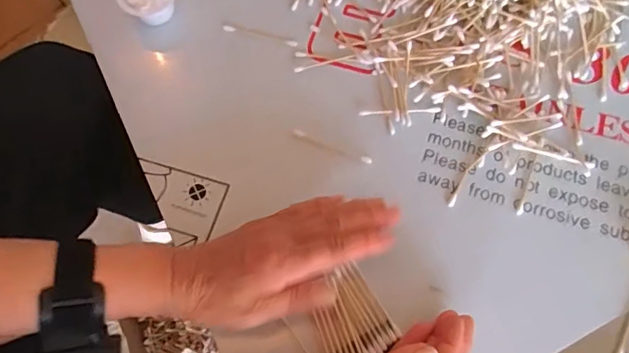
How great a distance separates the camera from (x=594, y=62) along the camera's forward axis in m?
0.434

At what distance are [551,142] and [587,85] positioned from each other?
0.067 m

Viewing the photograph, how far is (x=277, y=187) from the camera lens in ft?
1.319

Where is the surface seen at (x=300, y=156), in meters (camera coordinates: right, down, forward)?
(-0.012, -0.017, 0.410)

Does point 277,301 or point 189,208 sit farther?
point 189,208

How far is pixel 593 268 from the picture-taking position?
37.8cm

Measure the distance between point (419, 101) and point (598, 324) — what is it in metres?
0.220

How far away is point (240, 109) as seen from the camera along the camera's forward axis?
0.431 metres

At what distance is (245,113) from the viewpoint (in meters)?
0.427

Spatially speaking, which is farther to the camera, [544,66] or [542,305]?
[544,66]

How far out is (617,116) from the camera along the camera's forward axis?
16.55 inches

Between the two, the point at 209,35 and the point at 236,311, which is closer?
the point at 236,311

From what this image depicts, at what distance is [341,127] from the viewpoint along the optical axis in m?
0.415

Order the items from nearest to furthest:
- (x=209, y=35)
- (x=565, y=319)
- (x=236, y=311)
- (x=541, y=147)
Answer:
(x=236, y=311) < (x=565, y=319) < (x=541, y=147) < (x=209, y=35)

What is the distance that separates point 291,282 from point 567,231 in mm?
230

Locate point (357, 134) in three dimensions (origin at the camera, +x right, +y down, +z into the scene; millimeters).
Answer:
(36, -36, 414)

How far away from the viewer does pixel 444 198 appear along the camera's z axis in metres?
0.399

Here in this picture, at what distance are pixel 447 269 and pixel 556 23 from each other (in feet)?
0.795

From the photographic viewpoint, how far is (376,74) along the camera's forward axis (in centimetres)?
43.1

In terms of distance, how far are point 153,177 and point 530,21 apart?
0.347 metres

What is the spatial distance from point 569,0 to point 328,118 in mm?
238

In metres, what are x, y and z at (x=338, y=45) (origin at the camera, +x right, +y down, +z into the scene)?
(0.022, -0.120, 0.447)

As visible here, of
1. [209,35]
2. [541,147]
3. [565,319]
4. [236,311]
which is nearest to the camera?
[236,311]
